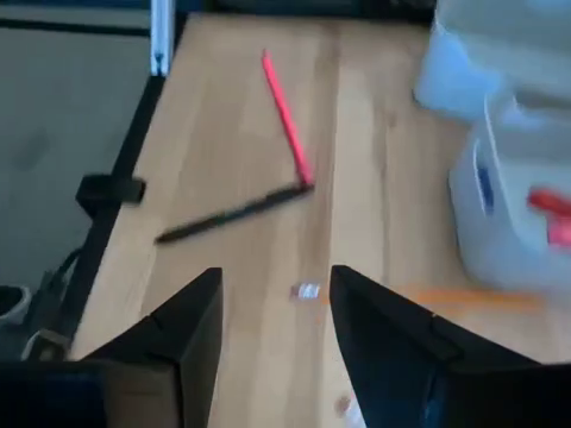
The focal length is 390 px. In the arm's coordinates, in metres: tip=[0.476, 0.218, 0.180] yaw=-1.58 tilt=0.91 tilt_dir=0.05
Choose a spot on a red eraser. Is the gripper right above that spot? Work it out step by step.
Red eraser: pixel (547, 201)
Going straight down, the gripper lands at: (275, 381)
Error right in the image ≈ 0.231 m
Error up in the image ≈ 0.134 m
Image right, in the arm's axes = (cos(yaw), sin(yaw)) = (cos(-1.58), sin(-1.58)) = (-0.009, -1.000)
Image up, in the arm's axes = (-sin(yaw), cos(yaw)) = (1.000, -0.009)
Move = error right × image right + error up × image up = 0.231 × (-0.009, -1.000) + 0.134 × (1.000, -0.009) = (0.132, -0.232) m
Goal = tip + move = (0.476, 0.218) + (0.132, -0.232) = (0.608, -0.014) m
Distance to move = √(0.132² + (-0.232)²) = 0.267 m
Lined up (within 0.02 m)? 0.267 ≥ 0.02, so no
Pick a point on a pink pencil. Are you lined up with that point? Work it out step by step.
Pink pencil: pixel (301, 164)
Going straight down, the gripper lands at: (275, 381)
Error right in the image ≈ 0.032 m
Error up in the image ≈ 0.180 m
Image right, in the arm's axes = (cos(yaw), sin(yaw)) = (cos(-1.58), sin(-1.58)) = (-0.009, -1.000)
Image up, in the arm's axes = (-sin(yaw), cos(yaw)) = (1.000, -0.009)
Move = error right × image right + error up × image up = 0.032 × (-0.009, -1.000) + 0.180 × (1.000, -0.009) = (0.180, -0.034) m
Goal = tip + move = (0.476, 0.218) + (0.180, -0.034) = (0.656, 0.184) m
Distance to move = √(0.180² + (-0.034)²) = 0.183 m
Lined up (within 0.02 m)? 0.183 ≥ 0.02, so no
